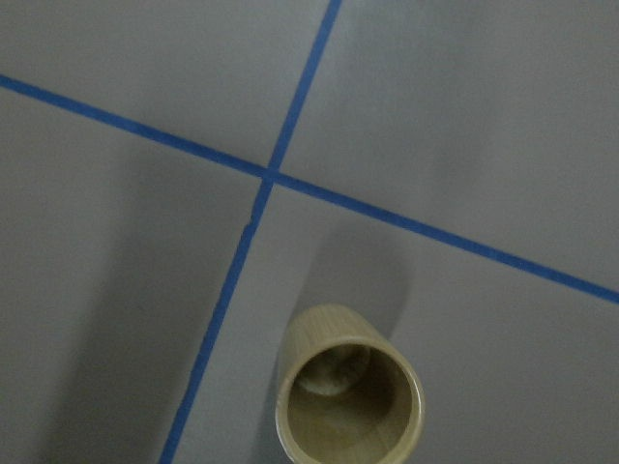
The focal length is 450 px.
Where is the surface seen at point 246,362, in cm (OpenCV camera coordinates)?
(-5.3, 10.7, 36.5)

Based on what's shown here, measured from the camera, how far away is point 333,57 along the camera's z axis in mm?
370

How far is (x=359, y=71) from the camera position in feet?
1.217

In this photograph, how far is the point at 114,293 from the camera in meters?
0.358

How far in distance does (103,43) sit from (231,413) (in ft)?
1.036

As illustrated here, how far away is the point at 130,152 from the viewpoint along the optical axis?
14.16 inches

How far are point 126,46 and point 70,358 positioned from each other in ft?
0.832

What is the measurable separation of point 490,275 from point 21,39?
42.9 centimetres

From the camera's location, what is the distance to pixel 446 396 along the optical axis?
374mm

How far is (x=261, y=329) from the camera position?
366mm

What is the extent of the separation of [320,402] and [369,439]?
0.073 meters

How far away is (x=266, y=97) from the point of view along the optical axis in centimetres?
36.7

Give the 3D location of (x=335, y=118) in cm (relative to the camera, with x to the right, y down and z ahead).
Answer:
(2.0, -9.3, 37.1)

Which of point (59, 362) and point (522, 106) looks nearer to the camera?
point (59, 362)

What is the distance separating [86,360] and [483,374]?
0.325 metres

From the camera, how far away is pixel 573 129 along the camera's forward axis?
382 mm

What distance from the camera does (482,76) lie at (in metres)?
0.377

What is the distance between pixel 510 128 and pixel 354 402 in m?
0.259

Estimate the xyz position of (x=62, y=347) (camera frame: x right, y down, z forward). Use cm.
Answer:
(-19.8, 9.3, 35.5)
